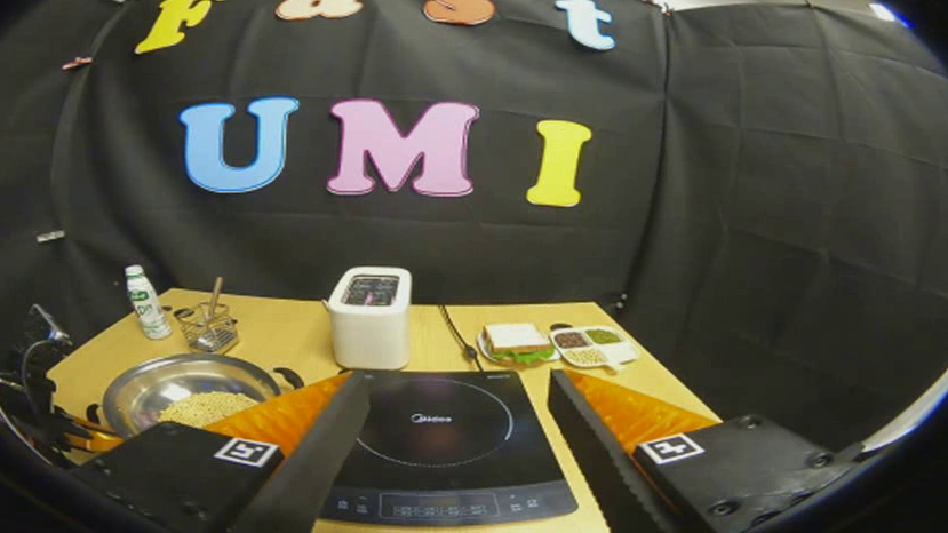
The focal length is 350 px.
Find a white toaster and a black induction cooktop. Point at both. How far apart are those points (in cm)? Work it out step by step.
White toaster: pixel (366, 303), depth: about 53.8 cm
Black induction cooktop: pixel (452, 461), depth: about 32.1 cm
Difference in the image plane: about 22.3 cm
Depth difference = 53.8 - 32.1 = 21.7 cm
Distance = sqrt(difference in the image plane^2 + depth difference^2) = sqrt(22.3^2 + 21.7^2) = 31.1 cm
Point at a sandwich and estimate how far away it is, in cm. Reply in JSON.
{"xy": [514, 343], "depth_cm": 59.3}
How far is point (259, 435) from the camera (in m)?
0.078
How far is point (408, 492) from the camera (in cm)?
26.5
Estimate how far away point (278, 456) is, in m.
0.067
